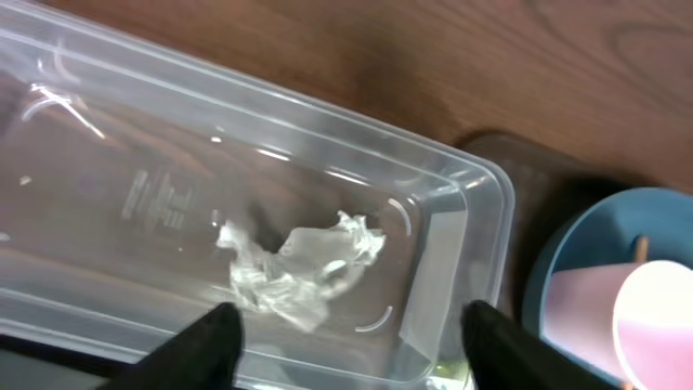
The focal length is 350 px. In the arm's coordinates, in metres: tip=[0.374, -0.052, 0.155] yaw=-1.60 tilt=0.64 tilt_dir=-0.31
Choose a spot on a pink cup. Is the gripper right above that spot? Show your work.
Pink cup: at (619, 304)
Where the gripper would land: (302, 277)
Error right in the image ~ 0.171 m
Error up in the image ~ -0.010 m
Image right, in the arm's axes = (cos(yaw), sin(yaw)) = (cos(-1.60), sin(-1.60)) = (-0.029, -1.000)
Image up, in the arm's axes = (-sin(yaw), cos(yaw)) = (1.000, -0.029)
Move = error right * image right + error up * image up = 0.171 * (-0.029, -1.000) + (-0.010) * (1.000, -0.029) = (-0.015, -0.171) m
New position = tip + move = (0.374, -0.052) + (-0.015, -0.171) = (0.359, -0.223) m
Distance to move = sqrt((-0.015)**2 + (-0.171)**2) = 0.172 m
Lined up (within 0.02 m)? 0.172 >= 0.02, so no
